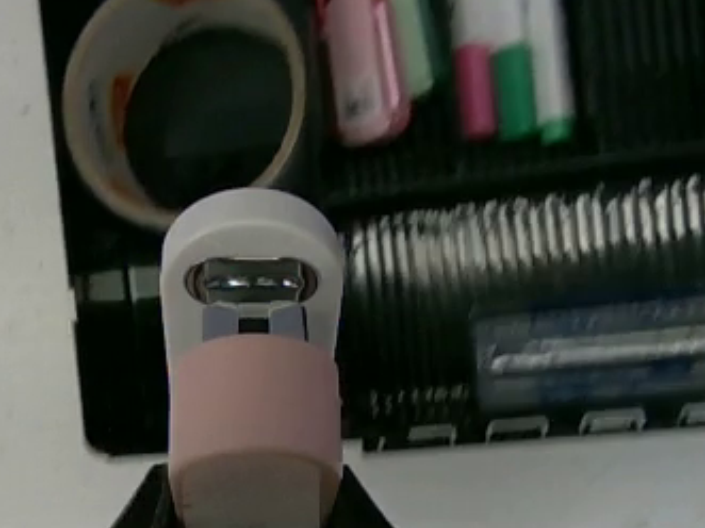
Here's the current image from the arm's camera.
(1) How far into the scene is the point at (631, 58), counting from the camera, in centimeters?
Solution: Roughly 29.1 cm.
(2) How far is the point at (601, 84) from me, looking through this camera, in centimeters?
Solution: Roughly 29.2 cm.
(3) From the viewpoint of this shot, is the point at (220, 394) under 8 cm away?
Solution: Nope.
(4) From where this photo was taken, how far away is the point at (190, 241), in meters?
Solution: Roughly 0.115 m.
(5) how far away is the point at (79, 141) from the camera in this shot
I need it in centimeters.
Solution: Roughly 27.6 cm.
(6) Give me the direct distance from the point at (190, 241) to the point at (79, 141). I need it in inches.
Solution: Roughly 7.0 in.
